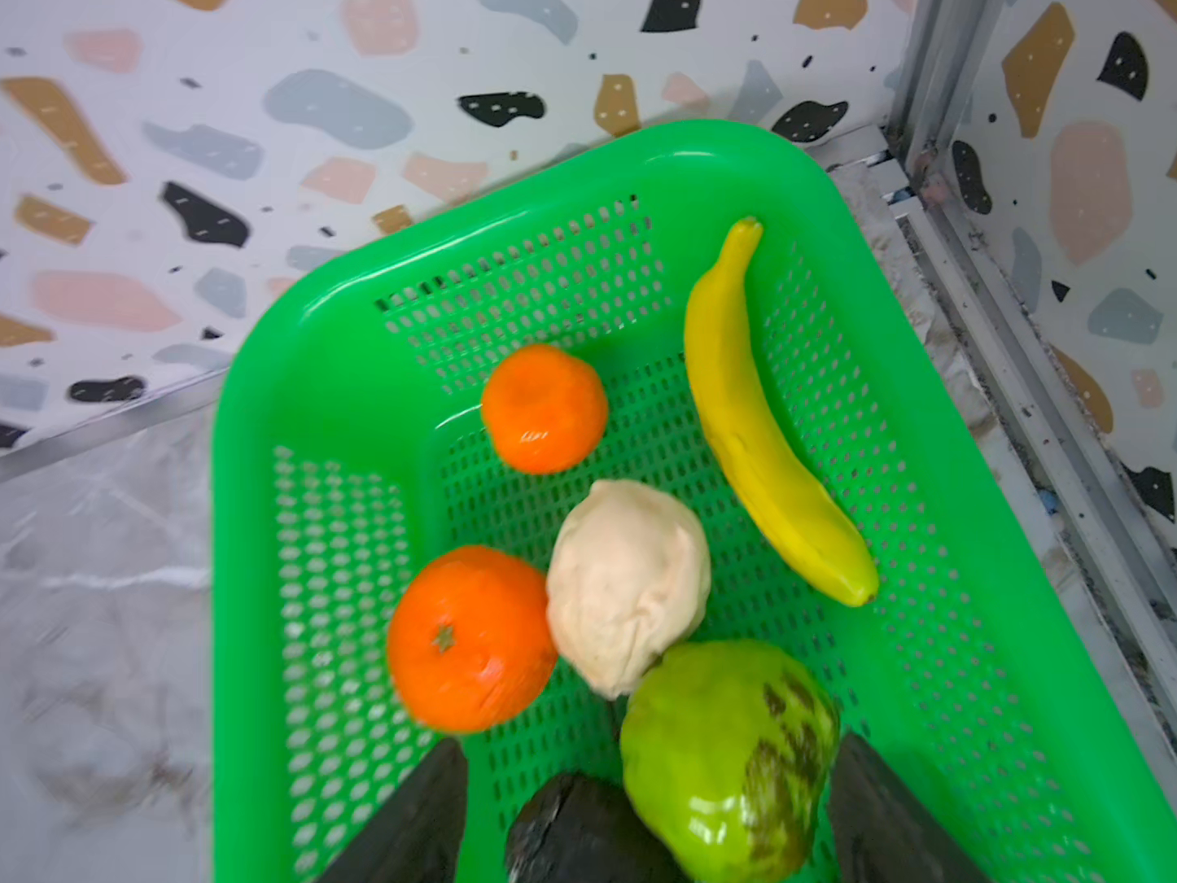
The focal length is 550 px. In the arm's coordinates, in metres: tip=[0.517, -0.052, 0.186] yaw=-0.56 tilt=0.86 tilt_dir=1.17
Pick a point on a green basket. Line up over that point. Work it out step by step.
Green basket: at (360, 475)
Where the gripper would land: (700, 730)
Gap right in the picture ≈ -0.167 m
Gap up in the picture ≈ 0.101 m
Picture right, in the arm's axes = (cos(yaw), sin(yaw)) = (cos(-0.56), sin(-0.56)) = (0.847, -0.531)
Picture up, in the arm's axes = (-sin(yaw), cos(yaw)) = (0.531, 0.847)
Move = gap right · picture right + gap up · picture up = -0.167 · (0.847, -0.531) + 0.101 · (0.531, 0.847) = (-0.088, 0.174) m
Goal = tip + move = (0.517, -0.052) + (-0.088, 0.174) = (0.429, 0.122) m
Distance to move = √((-0.088)² + 0.174²) = 0.195 m
Already lined up (within 0.02 m)? 0.195 ≥ 0.02, so no
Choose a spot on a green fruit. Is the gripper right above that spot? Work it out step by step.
Green fruit: at (729, 736)
Where the gripper would land: (700, 730)
Gap right in the picture ≈ 0.009 m
Gap up in the picture ≈ -0.001 m
Picture right, in the arm's axes = (cos(yaw), sin(yaw)) = (cos(-0.56), sin(-0.56)) = (0.847, -0.531)
Picture up, in the arm's axes = (-sin(yaw), cos(yaw)) = (0.531, 0.847)
Move = gap right · picture right + gap up · picture up = 0.009 · (0.847, -0.531) + (-0.001) · (0.531, 0.847) = (0.007, -0.006) m
Goal = tip + move = (0.517, -0.052) + (0.007, -0.006) = (0.524, -0.058) m
Distance to move = √(0.007² + (-0.006)²) = 0.009 m
Lined up (within 0.02 m)? 0.009 < 0.02, so yes
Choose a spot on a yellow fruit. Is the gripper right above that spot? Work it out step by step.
Yellow fruit: at (794, 513)
Where the gripper would land: (700, 730)
Gap right in the picture ≈ 0.039 m
Gap up in the picture ≈ 0.077 m
Picture right, in the arm's axes = (cos(yaw), sin(yaw)) = (cos(-0.56), sin(-0.56)) = (0.847, -0.531)
Picture up, in the arm's axes = (-sin(yaw), cos(yaw)) = (0.531, 0.847)
Move = gap right · picture right + gap up · picture up = 0.039 · (0.847, -0.531) + 0.077 · (0.531, 0.847) = (0.074, 0.045) m
Goal = tip + move = (0.517, -0.052) + (0.074, 0.045) = (0.591, -0.007) m
Distance to move = √(0.074² + 0.045²) = 0.087 m
Lined up (within 0.02 m)? 0.087 ≥ 0.02, so no
